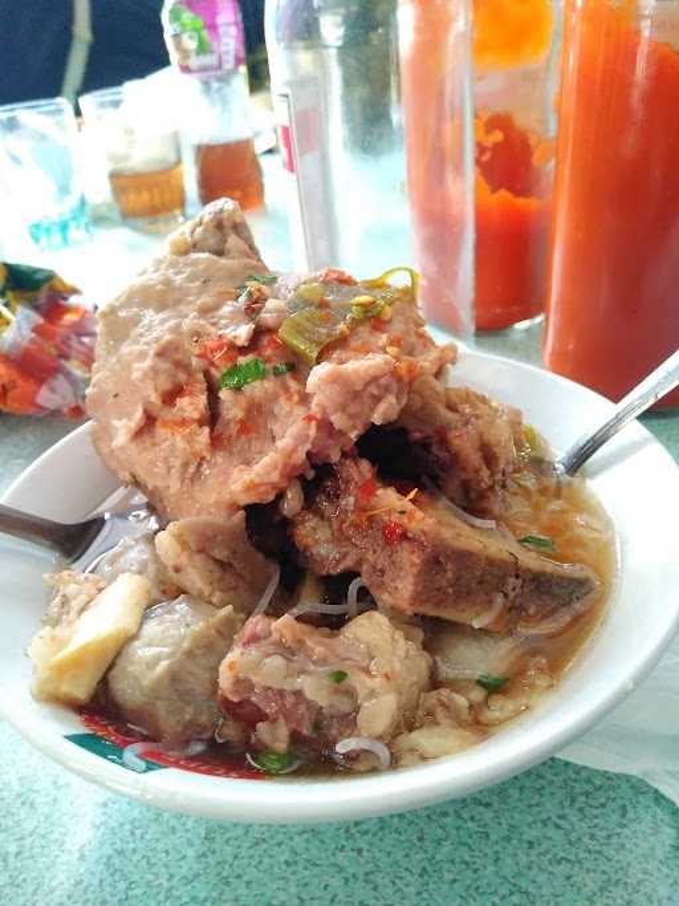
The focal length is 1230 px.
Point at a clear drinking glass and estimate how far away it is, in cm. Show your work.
Position in the image: (138, 154)
Edges: (113, 88), (165, 230)
Apparent span = √((165 − 113)² + (230 − 88)²) = 151 px
True span ≈ 10.8 cm
Distance from the camera = focal length × true span / apparent span = 1230 × 10.8 / 151 = 88.0 cm
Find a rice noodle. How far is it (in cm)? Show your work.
Position in the image: (158, 747)
Edges: (122, 758), (206, 744)
Apparent span = √((206 − 122)² + (758 − 744)²) = 85 px
True span ≈ 2.6 cm
Distance from the camera = focal length × true span / apparent span = 1230 × 2.6 / 85 = 37.6 cm
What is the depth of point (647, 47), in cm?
48.9
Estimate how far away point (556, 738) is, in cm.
35.9
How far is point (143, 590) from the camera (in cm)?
42.4
